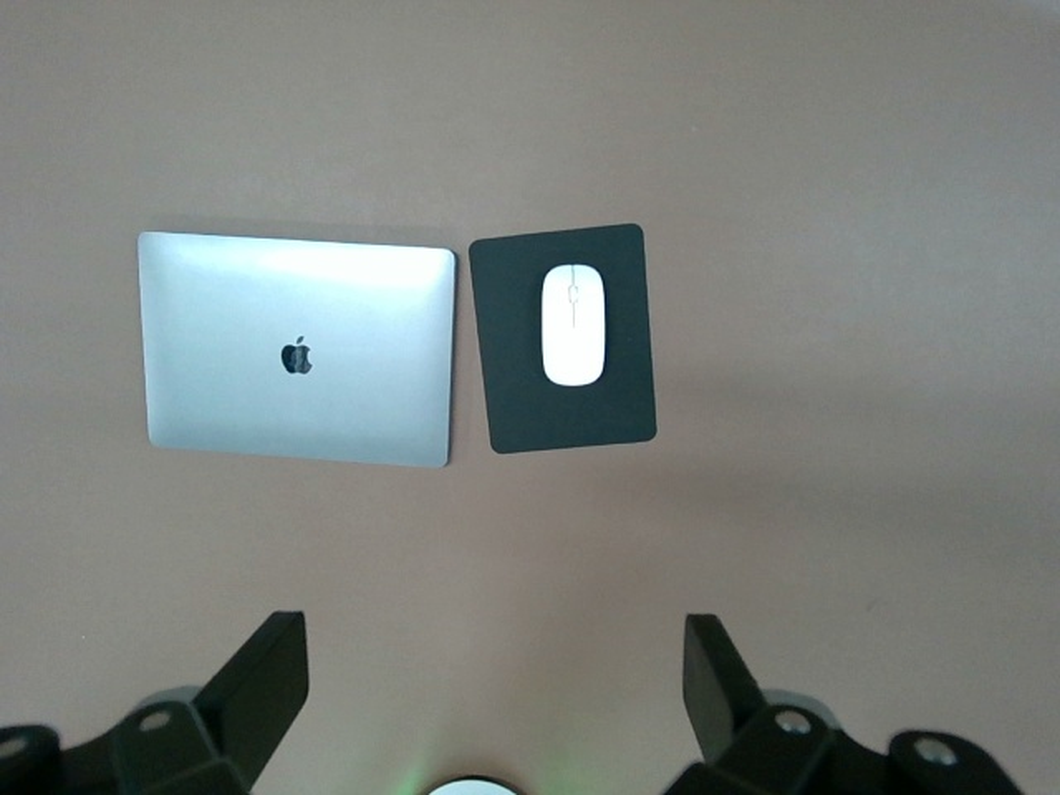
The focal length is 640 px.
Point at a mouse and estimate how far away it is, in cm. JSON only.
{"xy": [572, 290], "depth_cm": 59.1}
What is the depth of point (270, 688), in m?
0.131
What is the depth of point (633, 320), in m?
0.612
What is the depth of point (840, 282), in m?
0.601
